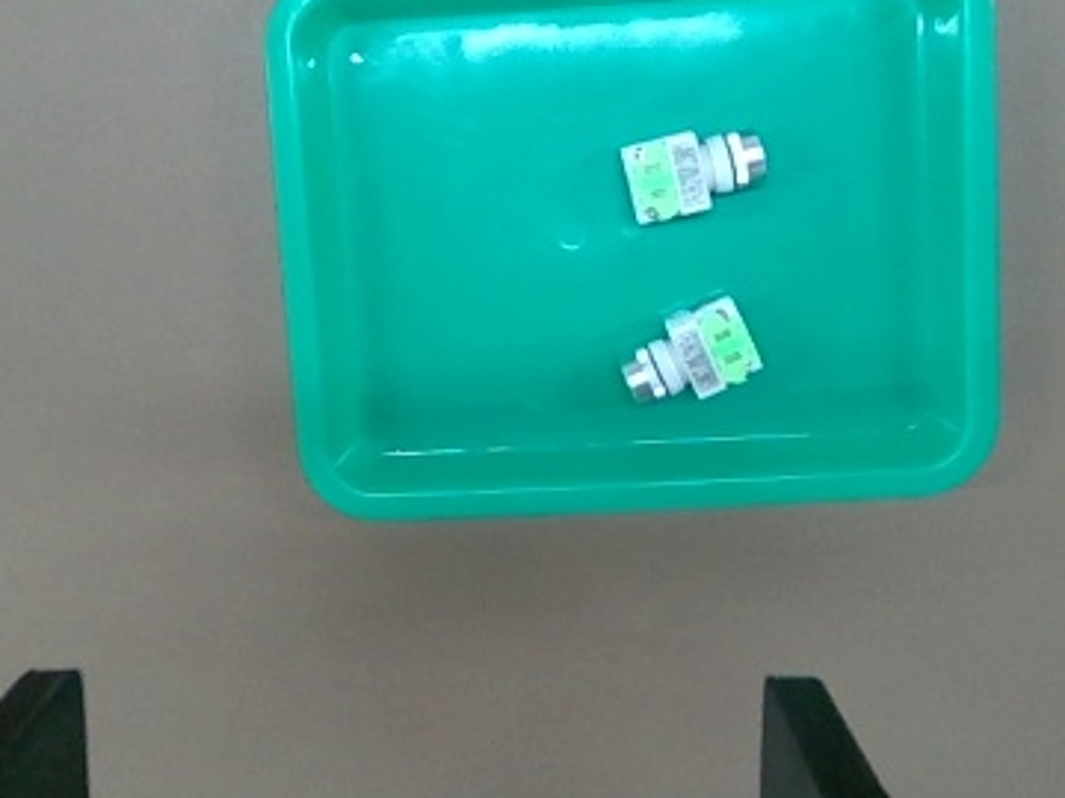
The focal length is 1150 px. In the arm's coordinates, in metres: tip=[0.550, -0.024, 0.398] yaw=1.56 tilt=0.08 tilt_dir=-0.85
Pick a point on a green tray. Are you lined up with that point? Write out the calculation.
Green tray: pixel (474, 276)
Spot straight below the gripper: (528, 277)
Error right in the image ≈ -0.027 m
Error up in the image ≈ 0.002 m
Image right, in the arm's axes = (cos(yaw), sin(yaw)) = (cos(1.56), sin(1.56)) = (0.011, 1.000)
Image up, in the arm's axes = (-sin(yaw), cos(yaw)) = (-1.000, 0.011)
Move = error right × image right + error up × image up = -0.027 × (0.011, 1.000) + 0.002 × (-1.000, 0.011) = (-0.002, -0.027) m
New position = tip + move = (0.550, -0.024) + (-0.002, -0.027) = (0.548, -0.051) m
Distance to move = √((-0.002)² + (-0.027)²) = 0.027 m
Lined up (within 0.02 m)? 0.027 ≥ 0.02, so no
